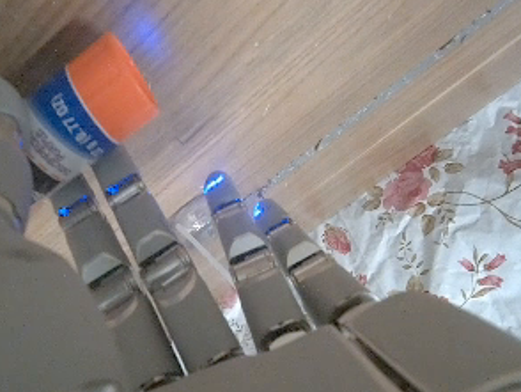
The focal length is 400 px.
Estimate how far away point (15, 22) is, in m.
0.12
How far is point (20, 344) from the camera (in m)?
0.05
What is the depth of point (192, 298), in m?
0.12
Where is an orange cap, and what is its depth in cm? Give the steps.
Location: (105, 77)
Opposite edges: (87, 105), (138, 71)
Apparent size = √((138 − 87)² + (105 − 71)²) = 61 px
True size ≈ 1.8 cm
Depth = focal length × true size ÷ apparent size = 400 × 1.8 ÷ 61 = 11.8 cm
